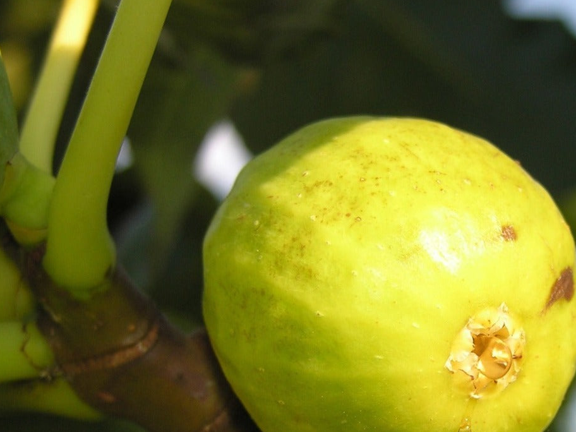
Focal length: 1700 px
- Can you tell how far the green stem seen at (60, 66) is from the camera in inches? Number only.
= 8.2
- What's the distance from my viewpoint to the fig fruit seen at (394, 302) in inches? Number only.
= 7.0
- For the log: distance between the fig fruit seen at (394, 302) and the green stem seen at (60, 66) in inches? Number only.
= 2.3
